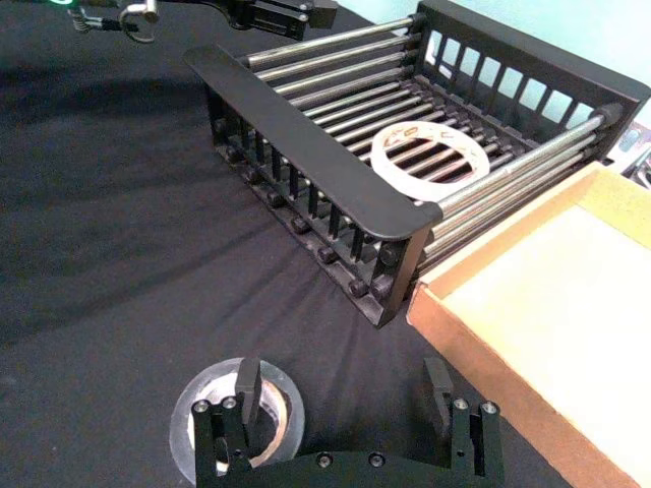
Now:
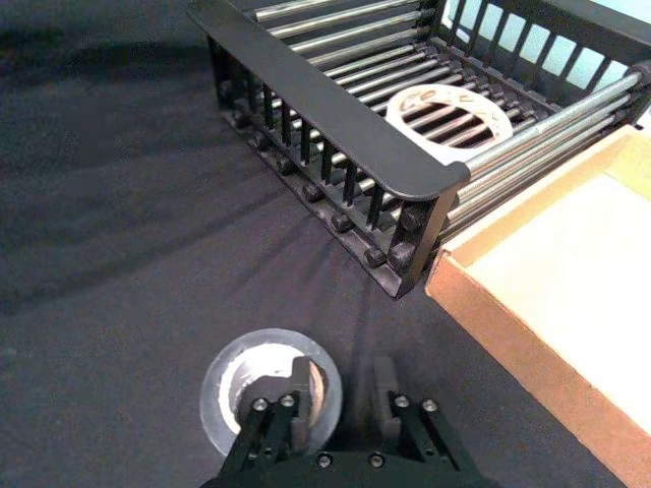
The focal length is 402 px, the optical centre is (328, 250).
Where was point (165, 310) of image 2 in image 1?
[158, 339]
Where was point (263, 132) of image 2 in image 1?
[255, 167]
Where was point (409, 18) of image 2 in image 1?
[394, 59]
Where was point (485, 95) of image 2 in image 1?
[465, 130]
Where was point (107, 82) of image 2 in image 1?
[107, 118]
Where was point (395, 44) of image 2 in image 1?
[381, 81]
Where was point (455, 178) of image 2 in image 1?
[427, 219]
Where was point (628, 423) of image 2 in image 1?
[589, 447]
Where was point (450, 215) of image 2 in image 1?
[427, 249]
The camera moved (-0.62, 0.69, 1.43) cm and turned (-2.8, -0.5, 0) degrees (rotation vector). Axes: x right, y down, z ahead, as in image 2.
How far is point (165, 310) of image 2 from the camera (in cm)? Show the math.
Match in image 1: (158, 339)
Lens distortion: small
Without the rotation = (158, 339) rotated by (2.8, 0.5, 0) degrees = (164, 318)
Shift in y = 318 − 310 = 8 px, too small to triangulate
Depth by eye ≈ 21.7 cm
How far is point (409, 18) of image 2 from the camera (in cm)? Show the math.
Match in image 1: (394, 59)
Lens distortion: small
Without the rotation = (394, 59) rotated by (2.8, 0.5, 0) degrees = (399, 34)
Shift in y = 34 − 18 = 16 px
Pixels from centre = 34 − 250 = -216 px
Depth = (focal length × move down − pixels from centre × move ahead) ÷ shift = (402 × 0.69 − (-216) × 1.43) ÷ 16 = (277.38 − (-308.88)) ÷ 16 = 586.26 ÷ 16 = 36.6 cm
